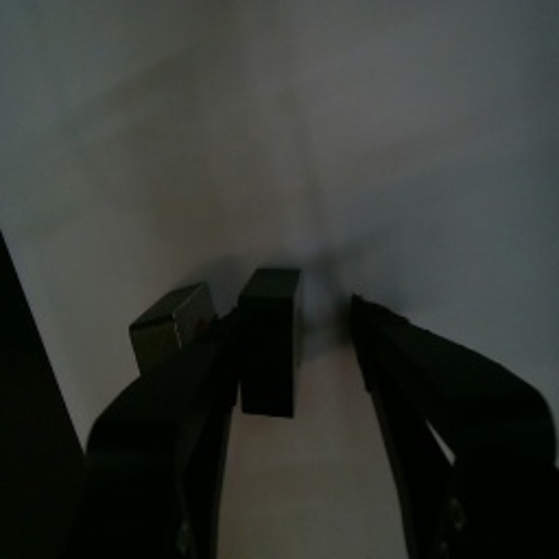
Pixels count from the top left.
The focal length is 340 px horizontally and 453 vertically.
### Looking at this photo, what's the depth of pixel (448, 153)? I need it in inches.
5.6 in

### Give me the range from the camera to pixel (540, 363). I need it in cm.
15.1 cm

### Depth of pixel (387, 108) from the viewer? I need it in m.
0.143 m

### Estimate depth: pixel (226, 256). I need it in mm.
165 mm

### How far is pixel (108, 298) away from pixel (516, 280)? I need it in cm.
19.5 cm

